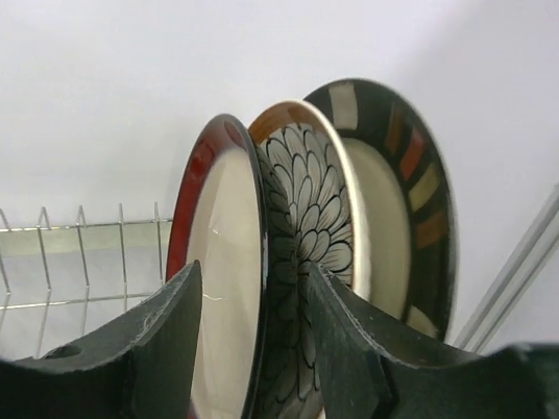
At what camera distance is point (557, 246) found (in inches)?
20.79

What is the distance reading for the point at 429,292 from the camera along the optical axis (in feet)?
0.557

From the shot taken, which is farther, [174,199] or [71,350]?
[174,199]

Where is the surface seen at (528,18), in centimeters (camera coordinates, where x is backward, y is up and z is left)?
(-36.4, 16.6, -21.5)

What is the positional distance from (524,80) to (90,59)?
38.9 centimetres

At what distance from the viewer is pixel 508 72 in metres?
0.391

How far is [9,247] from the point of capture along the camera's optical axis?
1.084 ft

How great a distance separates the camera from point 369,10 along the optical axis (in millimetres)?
325

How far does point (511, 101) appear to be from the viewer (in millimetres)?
412

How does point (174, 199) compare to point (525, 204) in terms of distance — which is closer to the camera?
point (174, 199)

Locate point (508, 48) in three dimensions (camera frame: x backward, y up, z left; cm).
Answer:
(-37.6, 14.5, -20.6)

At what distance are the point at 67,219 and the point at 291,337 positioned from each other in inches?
10.77

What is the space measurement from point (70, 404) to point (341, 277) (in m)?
0.173

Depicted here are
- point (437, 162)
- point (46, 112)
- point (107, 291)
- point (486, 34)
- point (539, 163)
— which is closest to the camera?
point (437, 162)

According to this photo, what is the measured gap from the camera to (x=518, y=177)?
18.89 inches

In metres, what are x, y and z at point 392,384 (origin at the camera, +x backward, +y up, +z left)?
(-0.058, -0.025, -0.016)

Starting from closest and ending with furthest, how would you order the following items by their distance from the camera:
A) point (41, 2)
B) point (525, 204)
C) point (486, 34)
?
point (41, 2), point (486, 34), point (525, 204)

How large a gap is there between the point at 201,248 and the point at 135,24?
16.8 cm

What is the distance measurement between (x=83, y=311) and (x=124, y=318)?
15.83 inches

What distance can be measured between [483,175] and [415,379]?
1.537 ft

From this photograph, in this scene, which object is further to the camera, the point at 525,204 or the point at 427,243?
the point at 525,204

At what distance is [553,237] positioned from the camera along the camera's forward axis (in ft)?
1.715

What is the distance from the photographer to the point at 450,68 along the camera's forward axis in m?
0.374
